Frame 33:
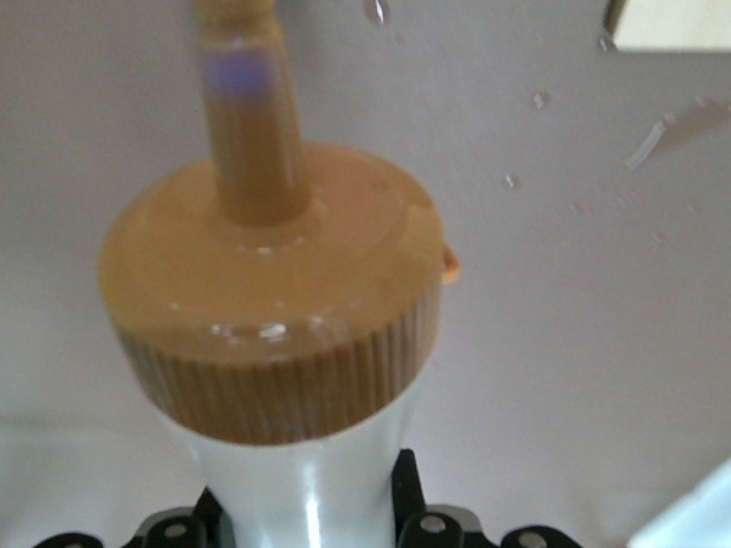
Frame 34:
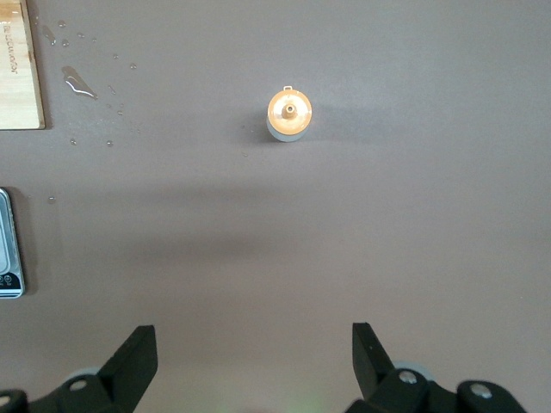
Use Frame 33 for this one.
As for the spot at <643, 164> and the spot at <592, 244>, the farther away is the spot at <592, 244>.
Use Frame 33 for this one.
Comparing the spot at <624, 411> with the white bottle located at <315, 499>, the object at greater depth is the spot at <624, 411>.
